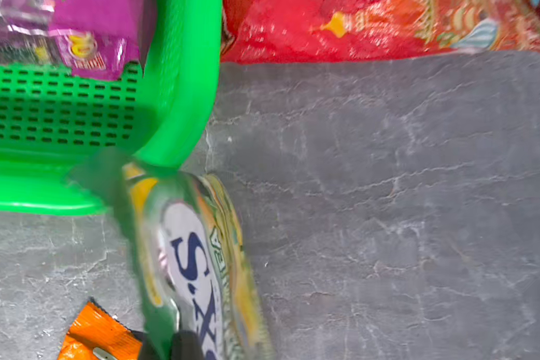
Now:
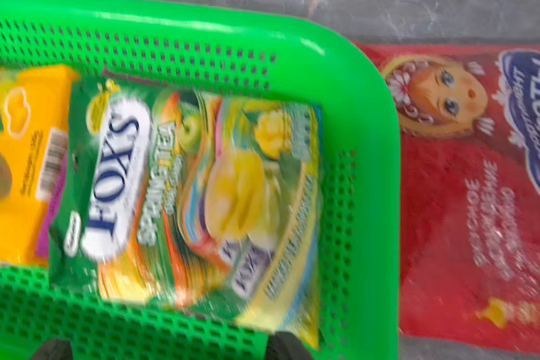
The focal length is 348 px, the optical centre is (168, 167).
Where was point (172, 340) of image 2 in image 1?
[57, 108]
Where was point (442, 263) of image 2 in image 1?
out of view
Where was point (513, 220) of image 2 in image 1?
out of view
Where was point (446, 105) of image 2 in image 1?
out of view
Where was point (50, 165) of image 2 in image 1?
out of view
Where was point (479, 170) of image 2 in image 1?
out of view
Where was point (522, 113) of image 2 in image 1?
out of view
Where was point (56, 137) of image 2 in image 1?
out of view
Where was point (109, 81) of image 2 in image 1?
out of view
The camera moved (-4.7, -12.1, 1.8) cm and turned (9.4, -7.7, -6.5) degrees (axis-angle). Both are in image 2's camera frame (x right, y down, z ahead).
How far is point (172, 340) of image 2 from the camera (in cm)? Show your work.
Match in image 1: (57, 108)
Lens distortion: small, but non-square pixels can throw off triangulation
Depth by eye ≈ 25.3 cm
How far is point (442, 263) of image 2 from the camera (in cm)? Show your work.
Match in image 1: out of view, so can't triangulate
Depth by eye ≈ 21.3 cm
